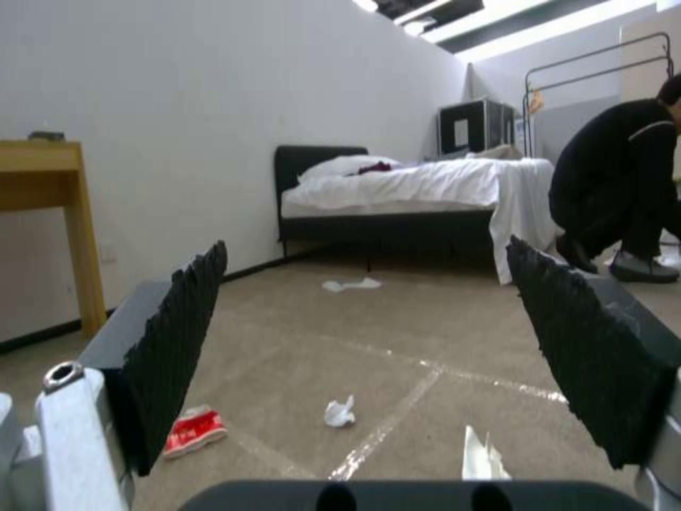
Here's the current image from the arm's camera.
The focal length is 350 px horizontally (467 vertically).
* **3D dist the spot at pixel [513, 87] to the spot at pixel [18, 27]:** 6.46 m
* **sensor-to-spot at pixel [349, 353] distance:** 1.39 m
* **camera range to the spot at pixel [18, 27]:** 1.88 m
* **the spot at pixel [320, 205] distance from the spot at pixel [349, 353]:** 1.64 m
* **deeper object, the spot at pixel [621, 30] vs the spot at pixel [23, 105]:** The spot at pixel [621, 30]
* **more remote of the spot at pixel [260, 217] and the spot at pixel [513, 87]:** The spot at pixel [513, 87]
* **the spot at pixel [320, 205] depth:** 2.89 m
